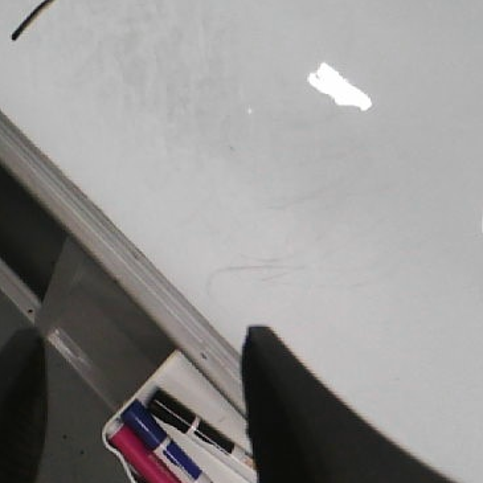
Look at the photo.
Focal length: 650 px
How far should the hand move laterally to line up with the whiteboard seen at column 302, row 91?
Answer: 2.5 in right
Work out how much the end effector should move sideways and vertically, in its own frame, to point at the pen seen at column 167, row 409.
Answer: 0.6 in right / 8.5 in down
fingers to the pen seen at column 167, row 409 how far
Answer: 13.3 in
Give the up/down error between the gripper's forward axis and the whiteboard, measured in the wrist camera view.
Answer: 0.7 in up
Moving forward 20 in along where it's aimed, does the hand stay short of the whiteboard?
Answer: nope
